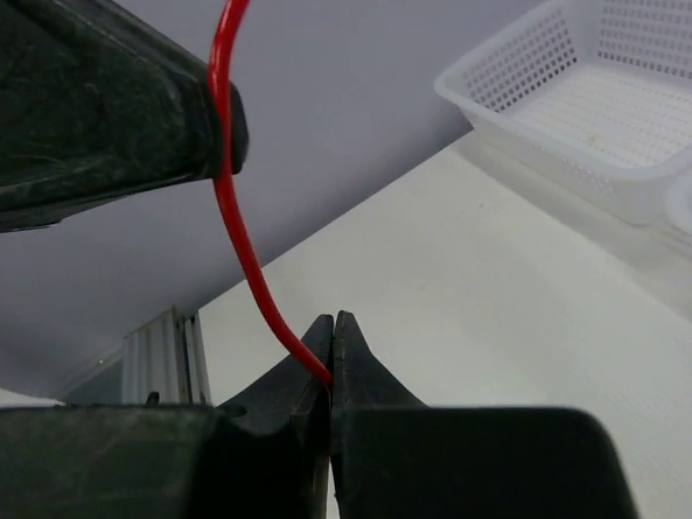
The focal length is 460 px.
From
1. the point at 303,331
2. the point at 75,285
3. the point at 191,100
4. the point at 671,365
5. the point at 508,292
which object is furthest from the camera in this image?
the point at 75,285

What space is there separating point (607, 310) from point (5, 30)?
447 mm

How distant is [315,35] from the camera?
581mm

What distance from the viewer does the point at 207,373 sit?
588 mm

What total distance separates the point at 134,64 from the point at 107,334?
0.745 meters

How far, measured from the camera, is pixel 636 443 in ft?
1.074

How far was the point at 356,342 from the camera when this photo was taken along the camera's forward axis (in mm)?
114

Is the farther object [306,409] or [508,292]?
[508,292]

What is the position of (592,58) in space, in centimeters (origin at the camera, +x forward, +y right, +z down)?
(63.7, 34.5, -28.1)

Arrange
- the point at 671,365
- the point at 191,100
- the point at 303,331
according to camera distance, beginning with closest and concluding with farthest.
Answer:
the point at 191,100, the point at 671,365, the point at 303,331

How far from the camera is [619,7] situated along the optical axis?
1.860 feet

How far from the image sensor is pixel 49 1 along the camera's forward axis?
0.063 m

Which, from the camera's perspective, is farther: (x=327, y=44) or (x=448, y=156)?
(x=448, y=156)

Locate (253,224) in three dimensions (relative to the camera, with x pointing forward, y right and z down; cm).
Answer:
(69.4, -13.8, -5.2)

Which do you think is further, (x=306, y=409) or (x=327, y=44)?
(x=327, y=44)

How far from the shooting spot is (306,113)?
631 millimetres

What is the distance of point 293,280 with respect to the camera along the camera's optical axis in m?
0.635

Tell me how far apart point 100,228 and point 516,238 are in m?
0.531

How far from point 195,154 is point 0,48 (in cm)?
3.3

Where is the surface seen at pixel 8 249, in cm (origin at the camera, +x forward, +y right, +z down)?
(59.5, -43.6, -1.4)

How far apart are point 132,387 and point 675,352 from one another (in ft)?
2.073

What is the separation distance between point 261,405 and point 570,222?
487 millimetres

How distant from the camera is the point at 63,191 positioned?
70 millimetres
